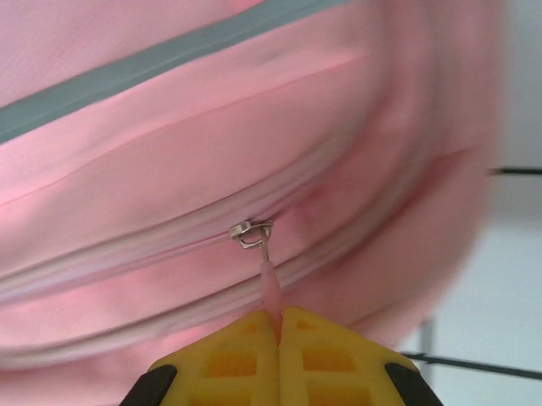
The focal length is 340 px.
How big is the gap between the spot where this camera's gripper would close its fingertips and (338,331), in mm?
23

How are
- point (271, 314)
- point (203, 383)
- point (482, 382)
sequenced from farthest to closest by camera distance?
point (482, 382), point (271, 314), point (203, 383)

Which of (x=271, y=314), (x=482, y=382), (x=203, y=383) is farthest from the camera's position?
(x=482, y=382)

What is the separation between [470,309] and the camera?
16.9cm

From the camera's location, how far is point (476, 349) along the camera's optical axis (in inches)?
6.57

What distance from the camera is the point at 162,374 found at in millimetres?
61

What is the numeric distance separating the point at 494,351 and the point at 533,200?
0.258ft

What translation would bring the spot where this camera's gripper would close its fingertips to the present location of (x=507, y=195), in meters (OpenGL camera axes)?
(0.120, 0.040, -0.077)

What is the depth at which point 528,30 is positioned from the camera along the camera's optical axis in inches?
6.92

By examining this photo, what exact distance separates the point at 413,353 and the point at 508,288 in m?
0.057

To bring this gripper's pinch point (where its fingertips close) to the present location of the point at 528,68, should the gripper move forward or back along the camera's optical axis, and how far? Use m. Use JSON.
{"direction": "forward", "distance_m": 0.081}

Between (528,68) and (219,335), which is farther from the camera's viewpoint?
(528,68)

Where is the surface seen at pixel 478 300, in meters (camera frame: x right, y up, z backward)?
(0.106, -0.048, -0.169)

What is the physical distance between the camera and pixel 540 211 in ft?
0.546

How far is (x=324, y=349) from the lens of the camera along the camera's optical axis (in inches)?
2.78

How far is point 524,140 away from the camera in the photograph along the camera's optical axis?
0.171 m

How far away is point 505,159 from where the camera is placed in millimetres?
172

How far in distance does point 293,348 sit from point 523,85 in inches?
7.48

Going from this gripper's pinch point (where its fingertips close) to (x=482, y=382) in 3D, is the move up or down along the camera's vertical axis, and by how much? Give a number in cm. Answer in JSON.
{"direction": "down", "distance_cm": 5.4}

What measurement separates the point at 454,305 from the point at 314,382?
14.4 centimetres

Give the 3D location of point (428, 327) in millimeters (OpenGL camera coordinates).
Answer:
(82, -63, -173)

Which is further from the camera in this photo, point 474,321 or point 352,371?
point 474,321

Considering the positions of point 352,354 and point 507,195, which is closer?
point 352,354

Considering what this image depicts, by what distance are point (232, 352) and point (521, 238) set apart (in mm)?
167

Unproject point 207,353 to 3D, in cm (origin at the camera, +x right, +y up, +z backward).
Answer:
(-1.3, -3.0, -6.9)

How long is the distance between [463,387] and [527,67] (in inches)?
6.66

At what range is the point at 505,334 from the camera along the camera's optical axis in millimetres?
165
